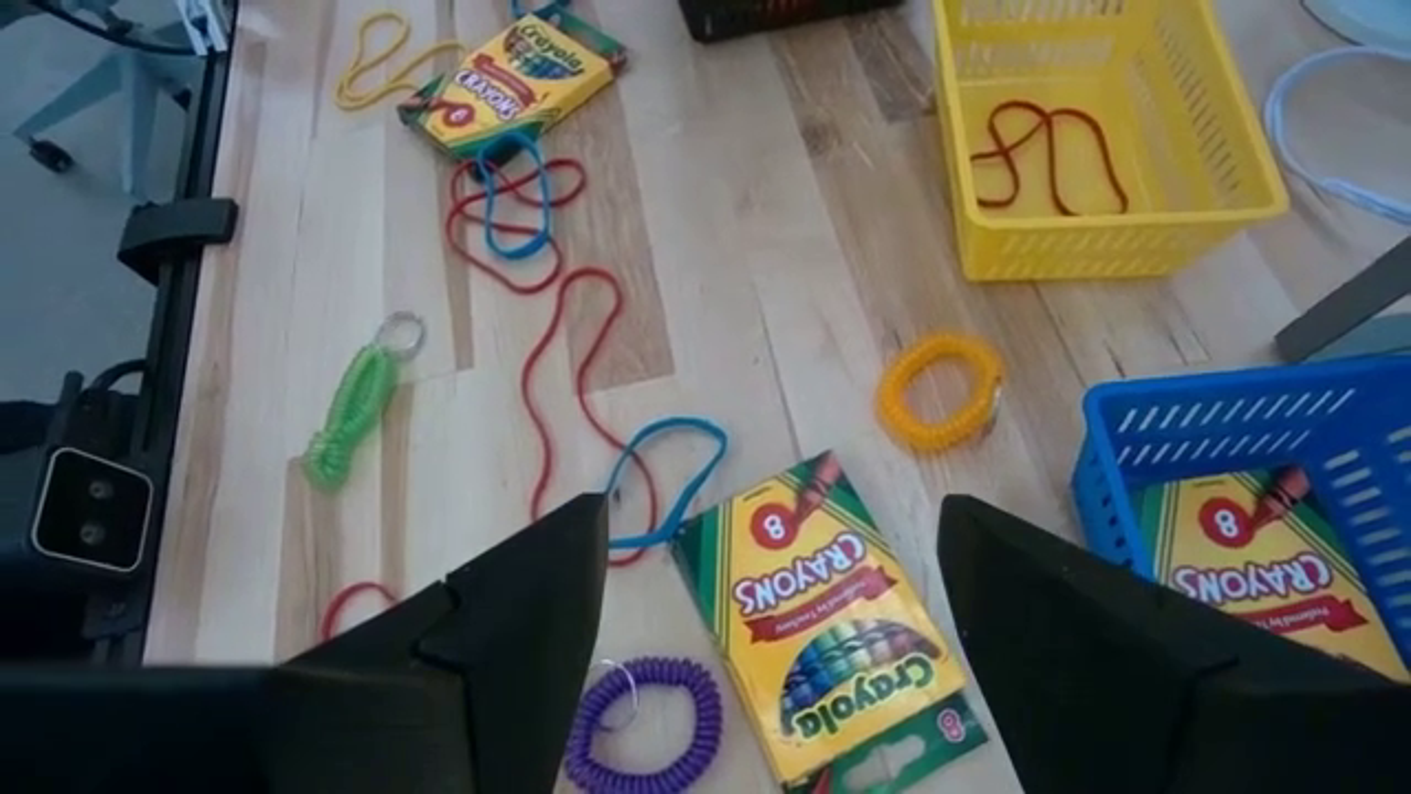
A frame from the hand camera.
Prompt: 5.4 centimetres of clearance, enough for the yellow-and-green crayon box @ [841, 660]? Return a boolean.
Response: false

